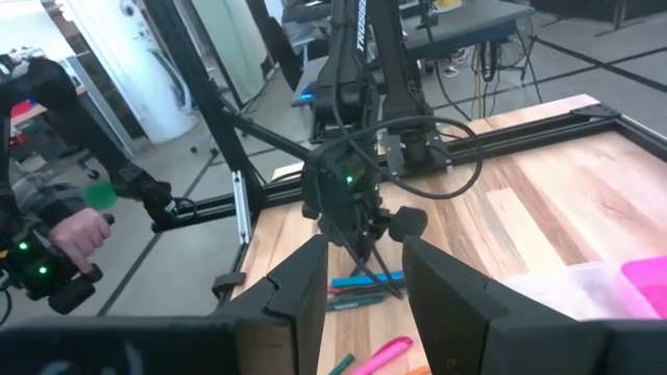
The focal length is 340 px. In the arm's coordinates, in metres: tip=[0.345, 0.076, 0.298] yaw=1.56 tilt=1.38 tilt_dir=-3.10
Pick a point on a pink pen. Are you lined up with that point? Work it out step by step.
Pink pen: at (397, 347)
Where the gripper would land if it went straight down: below the picture
Error right in the picture ≈ -0.012 m
Error up in the picture ≈ 0.159 m
Picture right, in the arm's axes = (cos(yaw), sin(yaw)) = (cos(1.56), sin(1.56)) = (0.011, 1.000)
Picture up, in the arm's axes = (-sin(yaw), cos(yaw)) = (-1.000, 0.011)
Move = error right * picture right + error up * picture up = -0.012 * (0.011, 1.000) + 0.159 * (-1.000, 0.011) = (-0.159, -0.010) m
Goal = tip + move = (0.345, 0.076) + (-0.159, -0.010) = (0.186, 0.066) m
Length of the move = sqrt((-0.159)^2 + (-0.010)^2) = 0.159 m
Lined up (within 0.02 m)? 0.159 >= 0.02, so no
